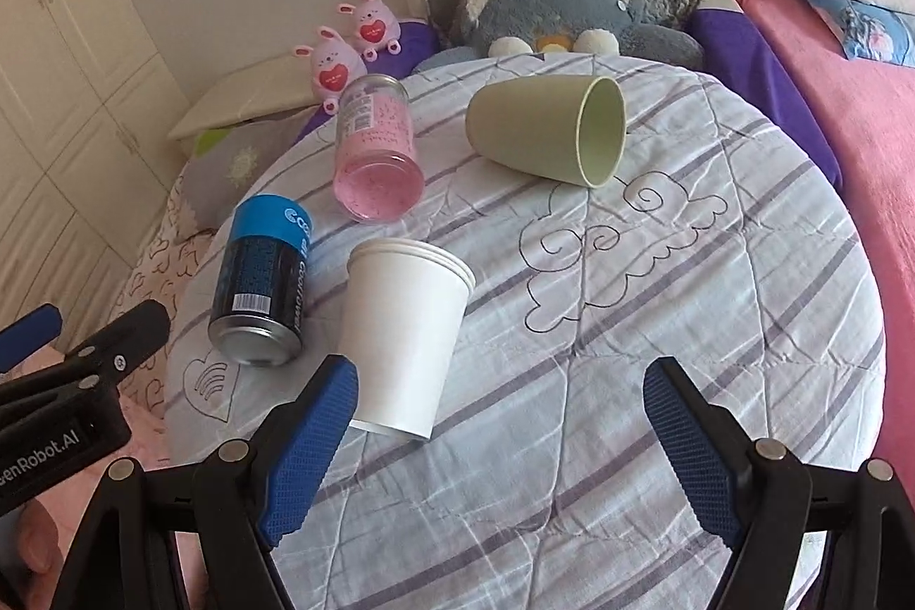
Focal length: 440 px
If the wrist rolled 180 degrees so the camera is upside down, would the sage-green plastic cup located at [559, 127] show up to the left or right of the white paper cup located at [406, 293]? -> Left
Which way, left or right in the image, would the white paper cup located at [406, 293] be shoved if the sage-green plastic cup located at [559, 127] were pushed straight into it? -> Left
